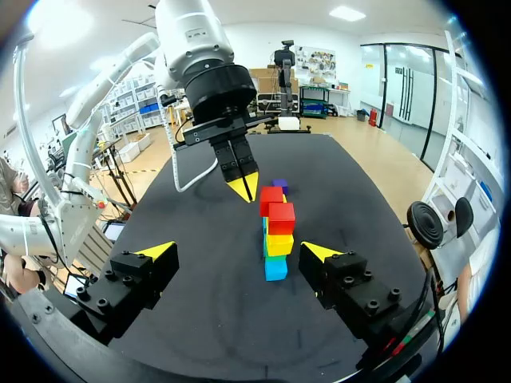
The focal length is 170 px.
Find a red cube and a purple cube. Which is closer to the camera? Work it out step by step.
Red cube: pixel (281, 219), depth ≈ 18.8 cm
Purple cube: pixel (281, 181), depth ≈ 39.1 cm
Compare the depths: 18.8 < 39.1
Closer: red cube
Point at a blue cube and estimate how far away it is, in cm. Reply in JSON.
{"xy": [275, 269], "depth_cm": 22.1}
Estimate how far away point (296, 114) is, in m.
3.625
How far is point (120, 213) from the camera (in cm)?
138.3
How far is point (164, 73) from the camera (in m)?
0.180
